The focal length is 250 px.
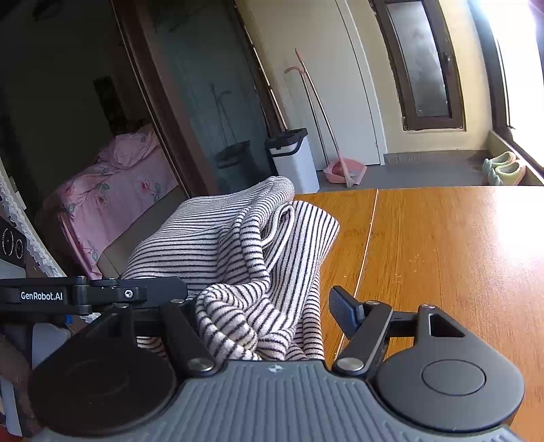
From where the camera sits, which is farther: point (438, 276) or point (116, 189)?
point (116, 189)

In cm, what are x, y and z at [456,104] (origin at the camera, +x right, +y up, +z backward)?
(119.5, 84.7, -121.4)

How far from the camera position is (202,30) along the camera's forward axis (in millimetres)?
1355

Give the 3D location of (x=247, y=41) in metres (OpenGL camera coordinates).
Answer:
(-0.212, 1.349, -1.411)

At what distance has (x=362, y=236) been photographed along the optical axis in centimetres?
24.6

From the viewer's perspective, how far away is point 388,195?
29.0cm

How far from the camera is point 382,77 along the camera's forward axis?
1.33 meters

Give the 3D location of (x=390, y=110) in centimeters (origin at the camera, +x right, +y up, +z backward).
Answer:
(77.1, 82.3, -145.7)

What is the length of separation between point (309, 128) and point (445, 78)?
1050 millimetres

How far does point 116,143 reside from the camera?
4.213 feet

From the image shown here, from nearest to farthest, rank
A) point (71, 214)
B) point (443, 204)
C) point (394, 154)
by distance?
point (443, 204) < point (71, 214) < point (394, 154)

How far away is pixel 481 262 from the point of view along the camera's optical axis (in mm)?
159

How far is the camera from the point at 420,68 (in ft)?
3.91

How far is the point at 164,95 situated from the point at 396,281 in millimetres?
1118

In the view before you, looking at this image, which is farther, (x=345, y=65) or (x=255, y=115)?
(x=255, y=115)

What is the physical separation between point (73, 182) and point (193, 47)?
4.193 ft

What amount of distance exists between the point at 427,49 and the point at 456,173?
2.767ft

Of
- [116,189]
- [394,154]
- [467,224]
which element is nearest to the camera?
[467,224]

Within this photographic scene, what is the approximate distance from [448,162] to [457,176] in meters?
0.23

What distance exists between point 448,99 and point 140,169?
2.12m

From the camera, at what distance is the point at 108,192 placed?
1273 millimetres

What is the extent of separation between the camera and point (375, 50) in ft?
4.03
